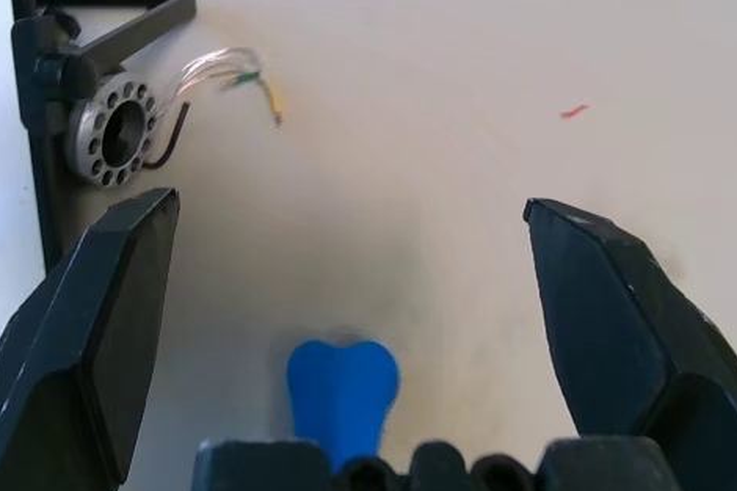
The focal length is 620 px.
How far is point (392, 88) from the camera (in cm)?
21.6
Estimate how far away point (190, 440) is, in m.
0.185
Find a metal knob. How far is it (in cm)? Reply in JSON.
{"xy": [118, 127], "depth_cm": 20.1}
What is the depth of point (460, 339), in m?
0.181
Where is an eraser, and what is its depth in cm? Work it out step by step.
Location: (342, 400)
Edges: (290, 405), (391, 405)
Span in the image = 391 - 290 = 101 px
Physical span ≈ 2.8 cm
Depth = focal length * physical span / span in the image = 620 * 2.8 / 101 = 17.2 cm
